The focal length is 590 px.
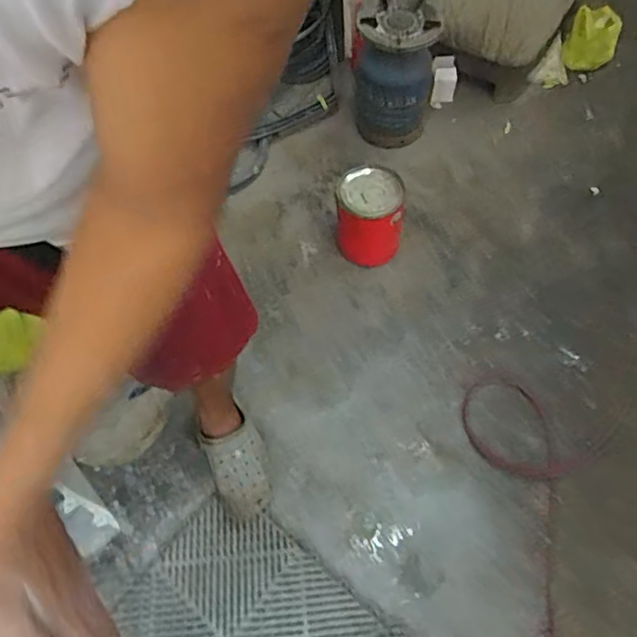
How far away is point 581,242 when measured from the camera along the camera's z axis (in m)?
1.603

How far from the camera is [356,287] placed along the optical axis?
1.488 m

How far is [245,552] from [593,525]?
0.686m

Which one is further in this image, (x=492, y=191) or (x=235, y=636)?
(x=492, y=191)

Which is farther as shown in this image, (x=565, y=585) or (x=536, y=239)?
(x=536, y=239)

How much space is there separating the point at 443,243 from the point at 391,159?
13.41 inches

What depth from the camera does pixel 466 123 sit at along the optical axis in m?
1.717

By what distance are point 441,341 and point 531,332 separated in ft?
0.740

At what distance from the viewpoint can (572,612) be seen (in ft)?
3.859

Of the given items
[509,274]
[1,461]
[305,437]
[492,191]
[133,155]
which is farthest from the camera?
[492,191]

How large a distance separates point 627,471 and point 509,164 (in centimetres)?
89.0

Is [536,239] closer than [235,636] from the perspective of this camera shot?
No

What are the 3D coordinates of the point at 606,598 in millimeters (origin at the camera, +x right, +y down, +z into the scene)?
(545, 519, 1177)

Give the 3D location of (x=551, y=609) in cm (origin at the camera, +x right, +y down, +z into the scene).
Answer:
(44.1, 53.7, 118.0)

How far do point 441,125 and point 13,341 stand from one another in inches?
49.80

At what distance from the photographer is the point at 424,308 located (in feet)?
4.696

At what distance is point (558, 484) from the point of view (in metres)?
1.256

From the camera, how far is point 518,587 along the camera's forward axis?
1.191 metres

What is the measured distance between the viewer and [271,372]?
1.407m

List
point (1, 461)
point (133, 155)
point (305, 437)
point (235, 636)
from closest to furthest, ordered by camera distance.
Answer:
point (133, 155) < point (1, 461) < point (235, 636) < point (305, 437)

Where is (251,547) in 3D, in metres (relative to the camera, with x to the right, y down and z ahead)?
(-0.126, 0.431, 1.210)

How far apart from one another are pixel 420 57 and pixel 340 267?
2.003 ft

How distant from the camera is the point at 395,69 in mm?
1484
